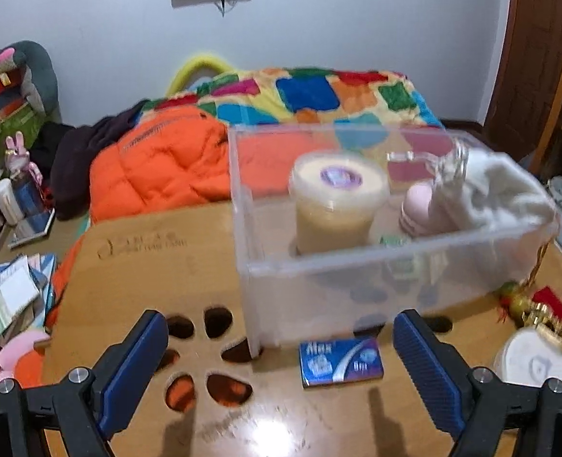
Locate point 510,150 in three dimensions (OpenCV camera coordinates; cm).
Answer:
(175.9, -60.7, 171.2)

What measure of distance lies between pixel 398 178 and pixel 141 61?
1.578 meters

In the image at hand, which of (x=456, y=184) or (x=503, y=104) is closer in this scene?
(x=456, y=184)

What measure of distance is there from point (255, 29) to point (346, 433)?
1691 millimetres

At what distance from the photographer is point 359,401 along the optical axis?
0.141 m

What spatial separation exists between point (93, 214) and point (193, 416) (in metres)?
0.302

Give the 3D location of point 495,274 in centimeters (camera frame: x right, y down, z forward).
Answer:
(15.7, 3.3, 17.3)

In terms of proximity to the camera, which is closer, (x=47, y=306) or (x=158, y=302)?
(x=158, y=302)

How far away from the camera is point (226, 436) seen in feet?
0.411

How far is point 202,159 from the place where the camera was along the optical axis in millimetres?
348

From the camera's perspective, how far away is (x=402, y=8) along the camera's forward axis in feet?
4.381

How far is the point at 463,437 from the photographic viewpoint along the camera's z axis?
0.044 m

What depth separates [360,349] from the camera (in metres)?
0.159

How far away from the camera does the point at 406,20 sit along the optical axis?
1392 millimetres

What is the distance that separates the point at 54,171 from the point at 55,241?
0.212 m

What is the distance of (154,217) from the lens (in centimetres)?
26.7

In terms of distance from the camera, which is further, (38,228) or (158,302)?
(38,228)

